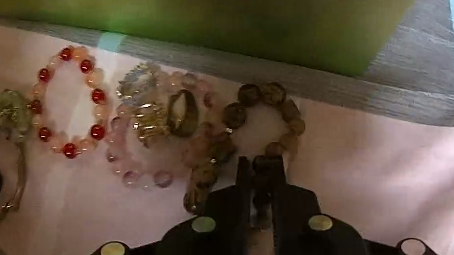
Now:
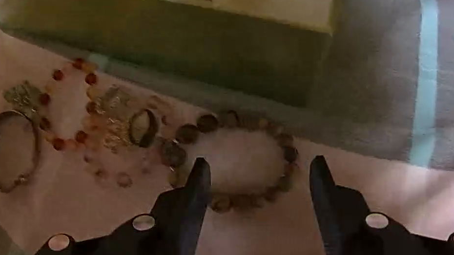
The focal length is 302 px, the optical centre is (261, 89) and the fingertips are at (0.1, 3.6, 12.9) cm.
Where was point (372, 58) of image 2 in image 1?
[414, 26]
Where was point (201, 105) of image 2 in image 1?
[242, 81]
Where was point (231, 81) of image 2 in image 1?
[272, 51]
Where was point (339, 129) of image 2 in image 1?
[397, 98]
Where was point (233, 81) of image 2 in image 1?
[275, 51]
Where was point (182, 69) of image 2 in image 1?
[213, 41]
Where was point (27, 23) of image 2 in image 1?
[21, 4]
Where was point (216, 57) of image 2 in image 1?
[258, 20]
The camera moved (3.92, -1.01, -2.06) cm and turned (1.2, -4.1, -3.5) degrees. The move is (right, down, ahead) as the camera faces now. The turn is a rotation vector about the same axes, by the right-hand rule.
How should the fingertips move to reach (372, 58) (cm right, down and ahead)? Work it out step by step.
Match in image 1: (414, 26)
Lens distortion: too large to triangulate
Estimated depth ≈ 18.7 cm
Right of the camera ≈ 7.2 cm
Down from the camera ≈ -2.0 cm
From the fingertips = (right, down, depth) − fingertips = (7.2, -2.0, 18.7) − (0.1, 3.6, 12.9) = (7.1, -5.6, 5.8) cm
Would the fingertips close on that exact spot? no
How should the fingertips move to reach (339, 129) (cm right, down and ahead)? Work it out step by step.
Match in image 1: (397, 98)
Lens distortion: too large to triangulate
Estimated depth ≈ 16.6 cm
Right of the camera ≈ 4.4 cm
Down from the camera ≈ 2.3 cm
From the fingertips = (right, down, depth) − fingertips = (4.4, 2.3, 16.6) − (0.1, 3.6, 12.9) = (4.3, -1.3, 3.7) cm
Would the fingertips close on that exact spot? no
